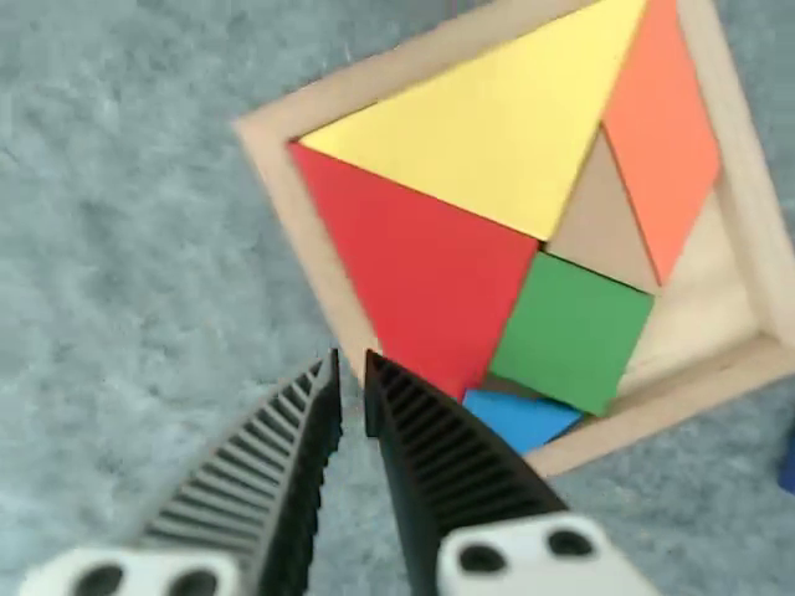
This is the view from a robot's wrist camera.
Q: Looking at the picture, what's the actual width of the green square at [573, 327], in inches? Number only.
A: 1.3
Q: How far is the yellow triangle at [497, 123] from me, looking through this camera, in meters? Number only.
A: 0.137
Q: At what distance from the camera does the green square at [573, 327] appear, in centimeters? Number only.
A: 14.6
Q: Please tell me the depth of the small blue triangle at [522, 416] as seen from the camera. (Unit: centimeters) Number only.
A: 15.3
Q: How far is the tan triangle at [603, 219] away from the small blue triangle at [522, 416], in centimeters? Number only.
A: 5.6
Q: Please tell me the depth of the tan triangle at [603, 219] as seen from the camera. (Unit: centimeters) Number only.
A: 14.3
